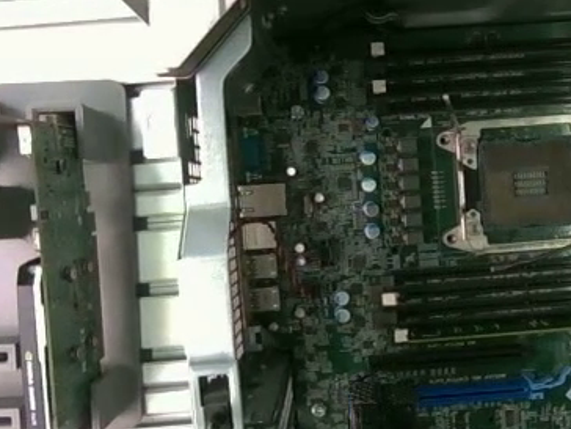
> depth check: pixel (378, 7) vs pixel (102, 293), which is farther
pixel (102, 293)
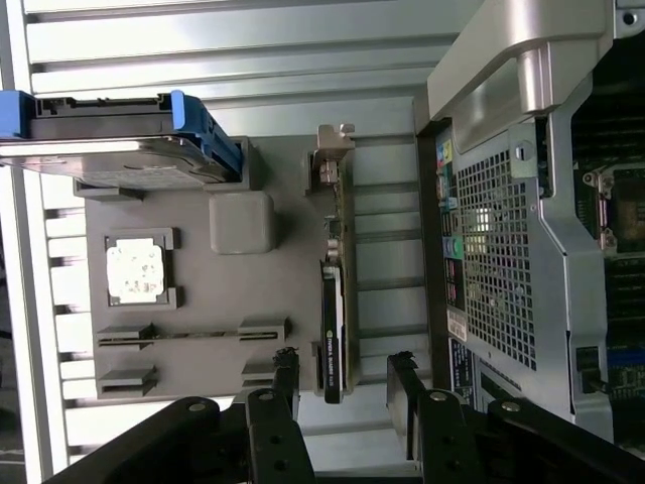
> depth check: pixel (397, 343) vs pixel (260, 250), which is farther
pixel (397, 343)
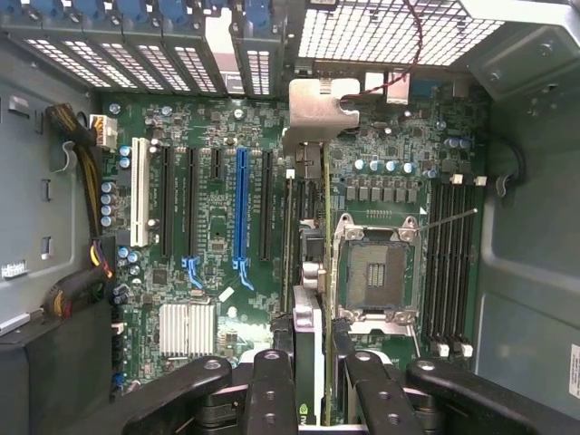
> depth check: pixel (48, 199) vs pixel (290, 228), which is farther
pixel (290, 228)
